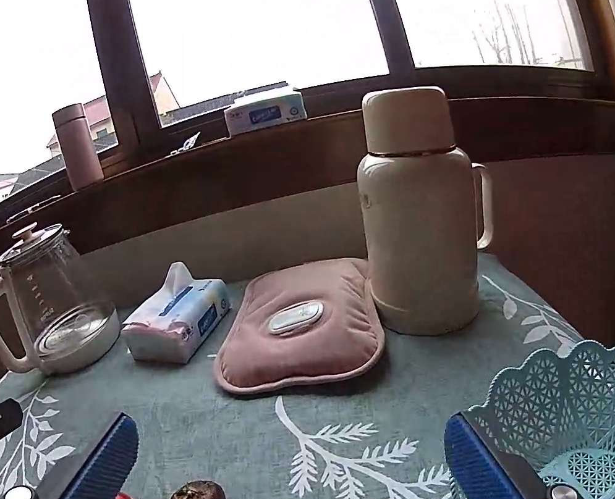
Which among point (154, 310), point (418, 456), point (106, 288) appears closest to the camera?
point (418, 456)

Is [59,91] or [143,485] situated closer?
[143,485]

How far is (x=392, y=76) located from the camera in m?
0.660

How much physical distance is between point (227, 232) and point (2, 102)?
2.313 ft

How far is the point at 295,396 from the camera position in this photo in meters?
0.315

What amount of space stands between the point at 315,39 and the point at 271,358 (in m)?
0.624

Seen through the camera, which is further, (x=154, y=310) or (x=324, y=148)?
(x=324, y=148)

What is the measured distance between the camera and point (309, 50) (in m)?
0.684

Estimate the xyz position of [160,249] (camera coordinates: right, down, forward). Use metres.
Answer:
(-0.253, -0.006, 0.626)

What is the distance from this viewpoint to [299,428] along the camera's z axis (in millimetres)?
279

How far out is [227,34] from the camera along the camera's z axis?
667 millimetres

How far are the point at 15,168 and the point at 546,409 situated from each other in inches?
41.88

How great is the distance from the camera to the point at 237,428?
11.48 inches

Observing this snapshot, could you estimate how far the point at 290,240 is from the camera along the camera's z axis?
2.069 ft

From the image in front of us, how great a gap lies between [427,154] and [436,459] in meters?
0.255

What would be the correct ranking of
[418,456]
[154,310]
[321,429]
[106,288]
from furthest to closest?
[106,288] > [154,310] > [321,429] > [418,456]

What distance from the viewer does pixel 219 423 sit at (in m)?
0.300

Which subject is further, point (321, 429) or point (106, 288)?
point (106, 288)

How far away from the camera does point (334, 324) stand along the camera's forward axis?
34.9 cm

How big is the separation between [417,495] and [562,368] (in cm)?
13.9

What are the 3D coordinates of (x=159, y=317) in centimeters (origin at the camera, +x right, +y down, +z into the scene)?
(-17.4, 7.6, 41.9)

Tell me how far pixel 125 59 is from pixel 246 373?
684 mm

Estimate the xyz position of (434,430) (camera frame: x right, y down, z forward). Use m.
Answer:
(0.099, 0.133, 0.252)
